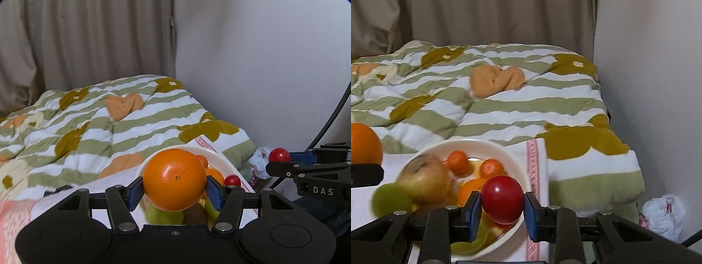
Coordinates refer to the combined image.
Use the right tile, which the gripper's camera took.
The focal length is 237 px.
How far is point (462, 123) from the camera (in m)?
0.773
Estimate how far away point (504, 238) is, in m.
0.251
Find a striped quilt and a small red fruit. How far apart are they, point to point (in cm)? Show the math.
Striped quilt: pixel (447, 95), depth ≈ 79.7 cm
Small red fruit: pixel (503, 199), depth ≈ 13.1 cm
Offset across the image ≈ 26.5 cm
Depth offset = 79.7 - 13.1 = 66.6 cm
Total distance = √(offset across the image² + depth offset²) = √(26.5² + 66.6²) = 71.7 cm
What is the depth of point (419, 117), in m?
0.710
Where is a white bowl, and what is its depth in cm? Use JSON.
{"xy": [511, 166], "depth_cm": 34.0}
